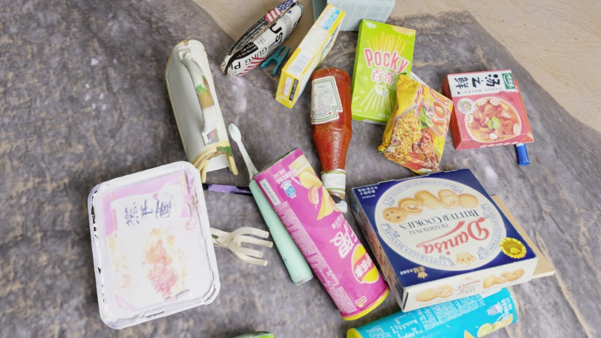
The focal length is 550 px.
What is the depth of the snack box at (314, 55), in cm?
80.6
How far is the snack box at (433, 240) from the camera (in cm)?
71.7
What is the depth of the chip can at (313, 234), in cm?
68.3
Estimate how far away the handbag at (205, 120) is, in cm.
69.0
